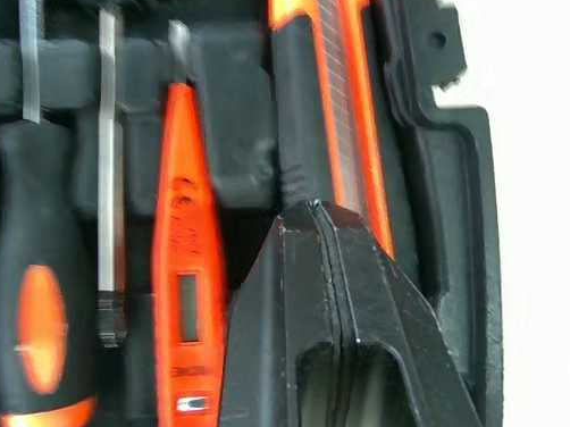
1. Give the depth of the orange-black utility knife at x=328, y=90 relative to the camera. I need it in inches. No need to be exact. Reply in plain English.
The distance from the camera to the orange-black utility knife at x=328, y=90 comes out to 5 inches.
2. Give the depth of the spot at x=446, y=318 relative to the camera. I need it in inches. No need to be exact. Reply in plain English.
The distance from the camera to the spot at x=446, y=318 comes out to 4 inches.
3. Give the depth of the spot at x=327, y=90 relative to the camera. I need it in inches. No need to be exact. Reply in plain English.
The distance from the camera to the spot at x=327, y=90 comes out to 5 inches.
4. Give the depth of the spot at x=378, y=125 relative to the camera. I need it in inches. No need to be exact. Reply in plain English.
The distance from the camera to the spot at x=378, y=125 comes out to 5 inches.
